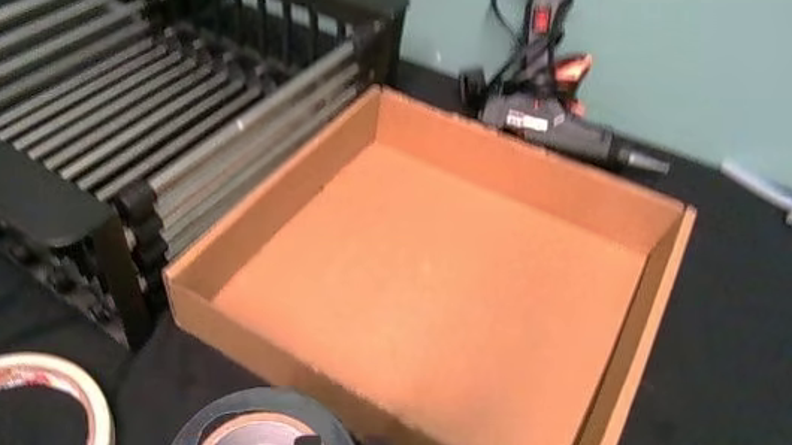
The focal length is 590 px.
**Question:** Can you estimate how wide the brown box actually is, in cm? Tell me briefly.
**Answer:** Measured across, the brown box comes to 20.3 cm.

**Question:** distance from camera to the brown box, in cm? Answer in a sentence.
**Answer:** By my estimate, the brown box is 33.9 cm from the camera.

